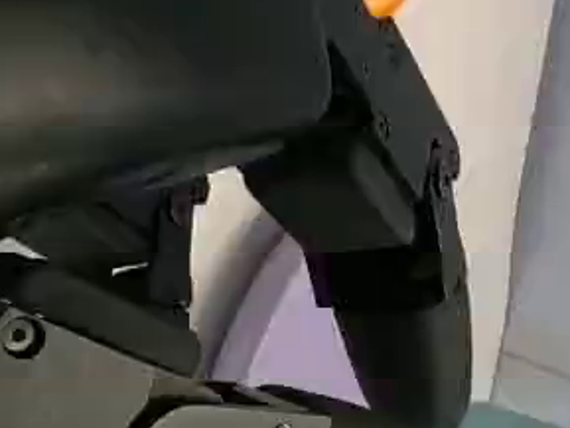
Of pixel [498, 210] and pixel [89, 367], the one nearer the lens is pixel [89, 367].
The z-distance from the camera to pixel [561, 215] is 22.6 inches.
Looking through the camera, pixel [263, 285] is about 10.7 inches away.
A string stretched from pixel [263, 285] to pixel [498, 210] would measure 12.7 inches.
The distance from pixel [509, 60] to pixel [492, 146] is 2.2 inches.
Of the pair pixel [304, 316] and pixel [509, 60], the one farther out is pixel [509, 60].
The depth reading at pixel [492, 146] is 20.0 inches.
